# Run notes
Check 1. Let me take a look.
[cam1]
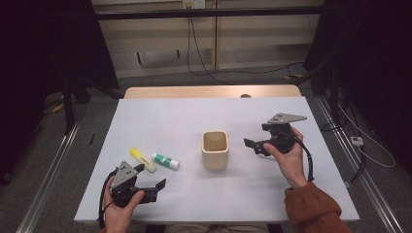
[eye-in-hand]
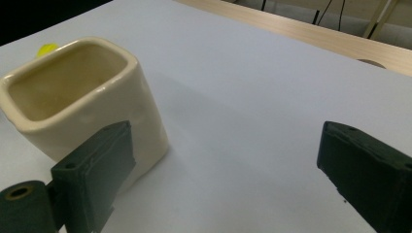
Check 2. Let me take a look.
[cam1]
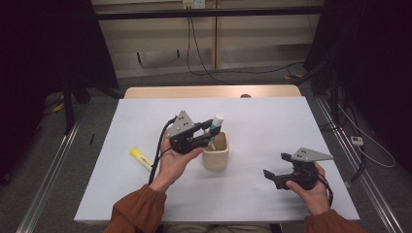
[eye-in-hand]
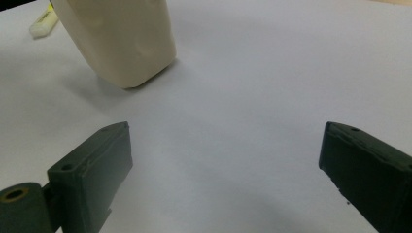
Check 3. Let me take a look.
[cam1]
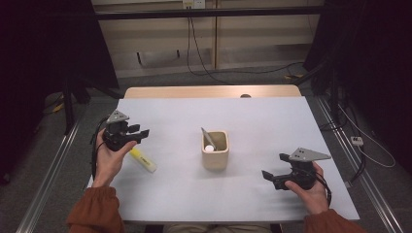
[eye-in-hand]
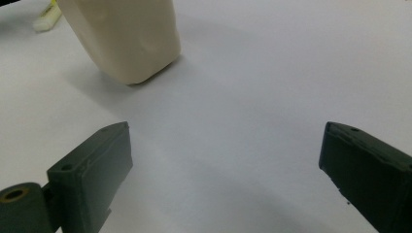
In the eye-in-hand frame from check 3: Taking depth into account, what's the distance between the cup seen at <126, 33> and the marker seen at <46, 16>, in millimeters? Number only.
258
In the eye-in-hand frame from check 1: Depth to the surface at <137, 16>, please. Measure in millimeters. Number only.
442
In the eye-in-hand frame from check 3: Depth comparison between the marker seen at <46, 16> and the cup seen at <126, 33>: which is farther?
marker
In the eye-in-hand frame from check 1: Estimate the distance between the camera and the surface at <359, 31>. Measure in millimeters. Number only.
1338
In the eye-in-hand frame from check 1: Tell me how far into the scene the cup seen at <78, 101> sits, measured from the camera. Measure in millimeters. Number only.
121
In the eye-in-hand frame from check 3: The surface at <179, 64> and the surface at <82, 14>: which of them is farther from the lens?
surface at <179, 64>
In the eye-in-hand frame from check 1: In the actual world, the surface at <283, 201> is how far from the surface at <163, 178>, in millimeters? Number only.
108
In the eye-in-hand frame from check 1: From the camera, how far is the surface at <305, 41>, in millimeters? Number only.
369
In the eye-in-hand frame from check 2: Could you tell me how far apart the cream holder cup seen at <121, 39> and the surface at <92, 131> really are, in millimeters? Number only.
85
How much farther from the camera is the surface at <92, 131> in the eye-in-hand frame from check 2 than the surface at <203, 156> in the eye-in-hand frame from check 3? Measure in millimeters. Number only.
32
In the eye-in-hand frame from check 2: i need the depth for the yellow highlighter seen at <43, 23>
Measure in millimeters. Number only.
327
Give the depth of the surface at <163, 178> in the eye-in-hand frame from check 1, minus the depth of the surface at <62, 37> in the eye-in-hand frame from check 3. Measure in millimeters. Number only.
-105
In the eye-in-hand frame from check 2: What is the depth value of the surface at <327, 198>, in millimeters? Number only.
130
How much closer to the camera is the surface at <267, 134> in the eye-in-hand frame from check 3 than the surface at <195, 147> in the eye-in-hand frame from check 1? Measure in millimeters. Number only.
58
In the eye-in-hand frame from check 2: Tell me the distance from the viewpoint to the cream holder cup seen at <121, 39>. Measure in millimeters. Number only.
174
